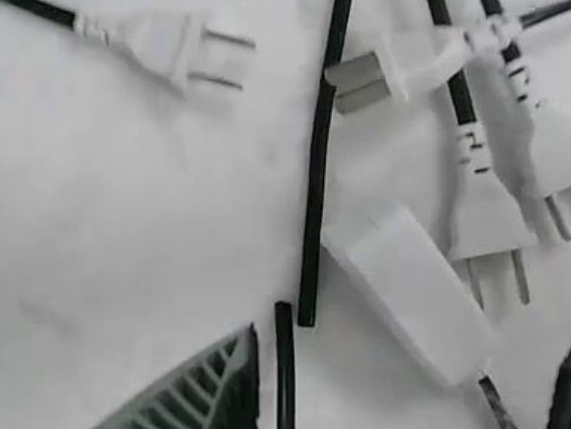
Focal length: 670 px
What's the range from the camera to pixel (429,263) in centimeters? 16.9 cm
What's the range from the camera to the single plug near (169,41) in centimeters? 19.5 cm
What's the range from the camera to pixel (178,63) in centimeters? 19.4 cm
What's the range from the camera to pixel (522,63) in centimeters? 18.9 cm
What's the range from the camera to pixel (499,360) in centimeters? 19.3 cm
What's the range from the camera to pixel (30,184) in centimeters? 20.5 cm
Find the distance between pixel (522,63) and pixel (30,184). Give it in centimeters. 14.7 cm
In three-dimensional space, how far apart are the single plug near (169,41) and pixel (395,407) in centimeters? 12.4 cm
